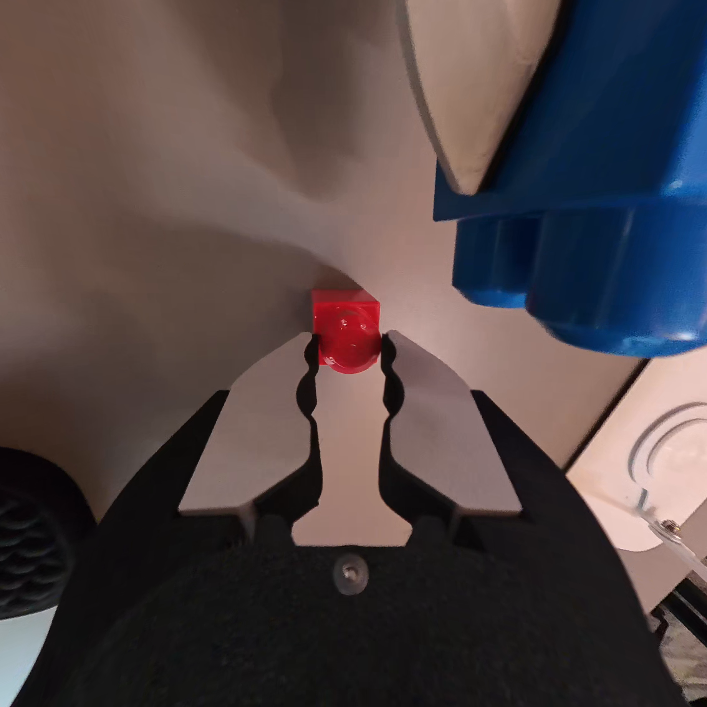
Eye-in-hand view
Estimate the distance that separates pixel (444, 202) and pixel (0, 275). Answer in meters. Digits only.
=> 0.207
Estimate the distance that separates pixel (311, 216) and pixel (557, 489). Answer in meters. Digits only.
=> 0.154
Estimate the distance that separates pixel (428, 361) and pixel (297, 495). Answer in meters. Digits only.
=> 0.061
